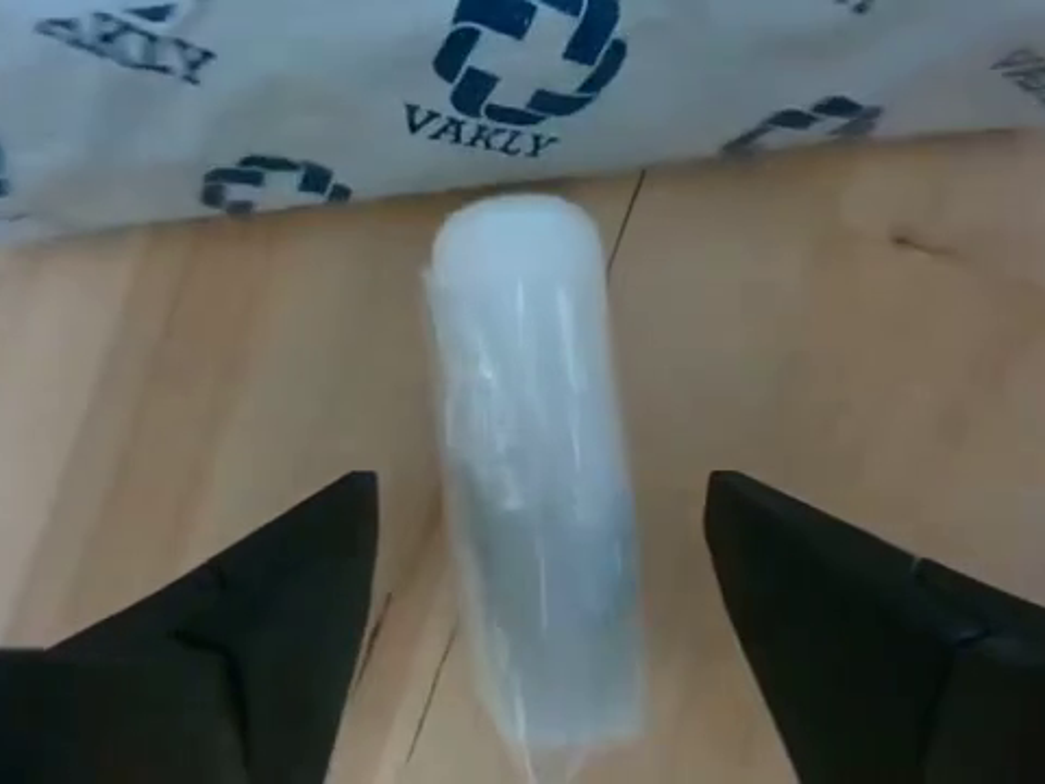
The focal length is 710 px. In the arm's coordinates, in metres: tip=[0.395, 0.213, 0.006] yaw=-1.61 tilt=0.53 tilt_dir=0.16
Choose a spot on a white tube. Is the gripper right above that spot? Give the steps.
White tube: pixel (532, 436)
Where the gripper would land: (561, 514)
Gap right in the image ≈ -0.003 m
Gap up in the image ≈ 0.012 m
Image right, in the arm's axes = (cos(yaw), sin(yaw)) = (cos(-1.61), sin(-1.61)) = (-0.039, -0.999)
Image up, in the arm's axes = (-sin(yaw), cos(yaw)) = (0.999, -0.039)
Move = gap right × image right + gap up × image up = -0.003 × (-0.039, -0.999) + 0.012 × (0.999, -0.039) = (0.012, 0.003) m
Goal = tip + move = (0.395, 0.213) + (0.012, 0.003) = (0.407, 0.216) m
Length of the move = √(0.012² + 0.003²) = 0.012 m
Lined up (within 0.02 m)? 0.012 < 0.02, so yes
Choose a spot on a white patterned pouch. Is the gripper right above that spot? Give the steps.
White patterned pouch: pixel (451, 88)
Where the gripper would land: (561, 514)
Gap right in the image ≈ -0.012 m
Gap up in the image ≈ 0.056 m
Image right, in the arm's axes = (cos(yaw), sin(yaw)) = (cos(-1.61), sin(-1.61)) = (-0.039, -0.999)
Image up, in the arm's axes = (-sin(yaw), cos(yaw)) = (0.999, -0.039)
Move = gap right × image right + gap up × image up = -0.012 × (-0.039, -0.999) + 0.056 × (0.999, -0.039) = (0.056, 0.010) m
Goal = tip + move = (0.395, 0.213) + (0.056, 0.010) = (0.451, 0.223) m
Length of the move = √(0.056² + 0.010²) = 0.057 m
Lined up (within 0.02 m)? 0.057 ≥ 0.02, so no
